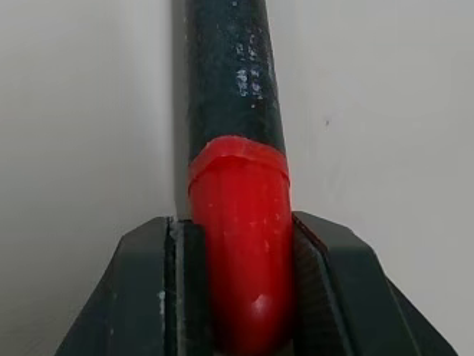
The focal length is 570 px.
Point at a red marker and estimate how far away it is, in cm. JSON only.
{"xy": [237, 164], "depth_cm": 8.9}
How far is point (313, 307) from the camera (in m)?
0.073
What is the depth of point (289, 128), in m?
0.117
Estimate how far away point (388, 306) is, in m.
0.066
